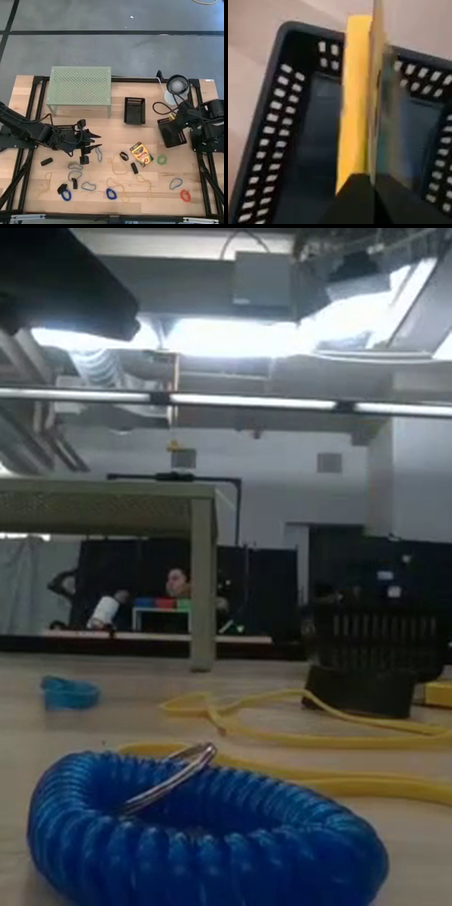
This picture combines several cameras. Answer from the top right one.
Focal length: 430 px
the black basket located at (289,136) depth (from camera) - 26 centimeters.
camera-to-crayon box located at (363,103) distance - 12 centimeters.
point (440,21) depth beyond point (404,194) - 18 centimeters.
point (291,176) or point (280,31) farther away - Point (291,176).
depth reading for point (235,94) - 28 centimeters.
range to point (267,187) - 25 centimeters.
